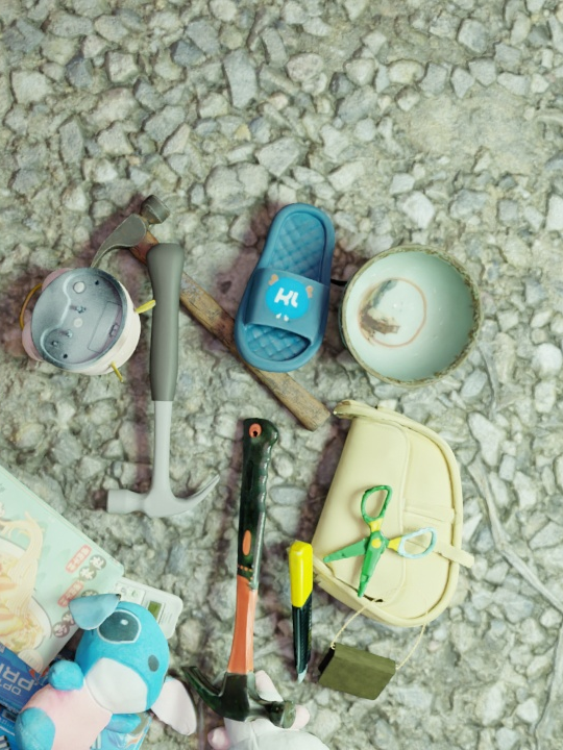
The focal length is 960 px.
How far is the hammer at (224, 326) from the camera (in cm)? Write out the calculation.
Opposite edges: (131, 214), (329, 417)
Actual size parallel to the image plane ≈ 33.0 cm
Size in the image = √((329 - 131)² + (417 - 214)²) = 284 px
Depth = focal length × actual size / size in the image = 960 × 33.0 / 284 = 111.5 cm
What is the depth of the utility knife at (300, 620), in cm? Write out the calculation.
Opposite edges: (297, 541), (305, 678)
Actual size parallel to the image plane ≈ 15.4 cm
Size in the image = √((305 - 297)² + (678 - 541)²) = 137 px
Depth = focal length × actual size / size in the image = 960 × 15.4 / 137 = 107.9 cm
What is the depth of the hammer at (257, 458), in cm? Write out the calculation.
Opposite edges: (257, 418), (276, 726)
Actual size parallel to the image plane ≈ 34.5 cm
Size in the image = √((276 - 257)² + (726 - 418)²) = 309 px
Depth = focal length × actual size / size in the image = 960 × 34.5 / 309 = 107.2 cm
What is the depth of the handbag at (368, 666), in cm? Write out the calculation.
Opposite edges: (316, 681), (426, 625)
Actual size parallel to the image plane ≈ 13.4 cm
Size in the image = √((426 - 316)² + (681 - 625)²) = 123 px
Depth = focal length × actual size / size in the image = 960 × 13.4 / 123 = 104.6 cm
